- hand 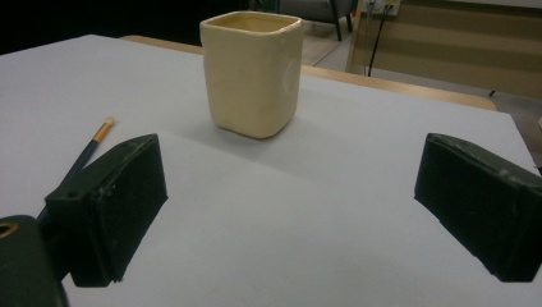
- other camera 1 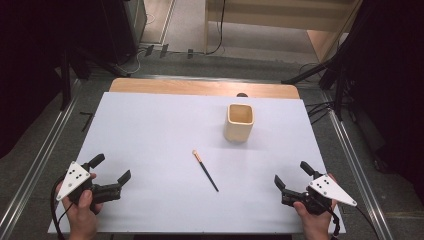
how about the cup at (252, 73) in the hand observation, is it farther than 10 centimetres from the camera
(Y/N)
Y

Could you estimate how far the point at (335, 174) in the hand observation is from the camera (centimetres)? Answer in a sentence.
It's roughly 25.5 centimetres from the lens.

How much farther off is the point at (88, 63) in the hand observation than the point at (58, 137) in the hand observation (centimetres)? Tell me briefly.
19.0 centimetres more distance.

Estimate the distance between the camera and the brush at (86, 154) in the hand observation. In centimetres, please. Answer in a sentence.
The brush at (86, 154) in the hand observation sits about 26.6 centimetres away.

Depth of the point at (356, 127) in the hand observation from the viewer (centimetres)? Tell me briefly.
Around 32.4 centimetres.

